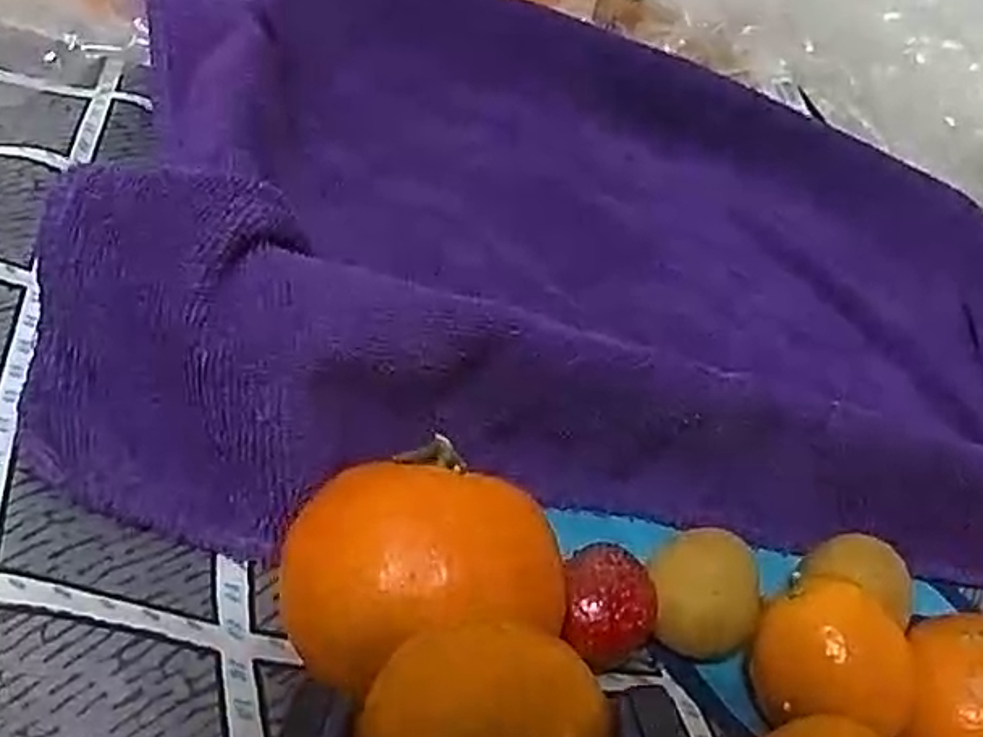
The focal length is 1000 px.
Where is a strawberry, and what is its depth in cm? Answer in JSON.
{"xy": [607, 605], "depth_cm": 16.7}
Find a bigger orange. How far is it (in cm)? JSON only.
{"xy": [416, 569], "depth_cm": 13.1}
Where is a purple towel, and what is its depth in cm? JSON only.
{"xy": [594, 262], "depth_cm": 27.5}
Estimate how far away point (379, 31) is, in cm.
30.5
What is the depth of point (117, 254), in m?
0.149
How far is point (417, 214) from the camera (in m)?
0.253
